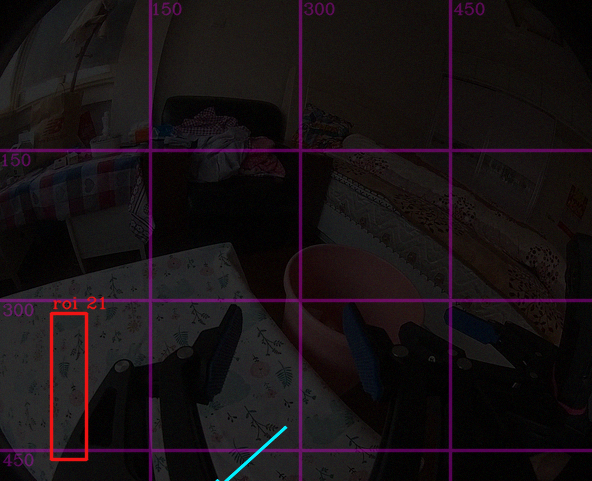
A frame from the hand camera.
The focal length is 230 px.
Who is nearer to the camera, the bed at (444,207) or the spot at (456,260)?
the spot at (456,260)
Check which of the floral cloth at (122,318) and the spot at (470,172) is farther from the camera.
The spot at (470,172) sits farther back.
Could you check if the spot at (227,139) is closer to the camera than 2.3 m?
yes
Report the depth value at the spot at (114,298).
0.247 m, roughly.
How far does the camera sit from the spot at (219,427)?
That's 0.163 m.
